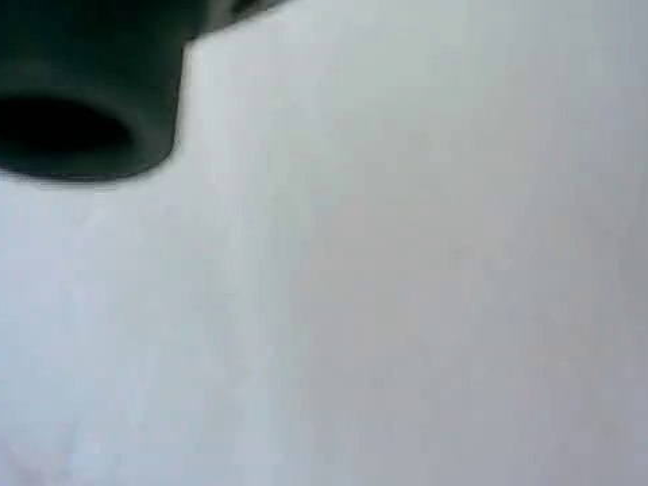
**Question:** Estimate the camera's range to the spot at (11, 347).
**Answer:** Roughly 244 millimetres.

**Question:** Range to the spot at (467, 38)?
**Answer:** Roughly 222 millimetres.

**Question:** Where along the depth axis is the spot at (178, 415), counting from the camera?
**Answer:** Roughly 237 millimetres.

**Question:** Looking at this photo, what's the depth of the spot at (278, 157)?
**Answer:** Roughly 230 millimetres.

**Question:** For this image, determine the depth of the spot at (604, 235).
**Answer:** Roughly 218 millimetres.

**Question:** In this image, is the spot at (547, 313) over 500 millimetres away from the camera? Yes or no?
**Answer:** No.

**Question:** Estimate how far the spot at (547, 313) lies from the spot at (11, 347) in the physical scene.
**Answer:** Roughly 203 millimetres.

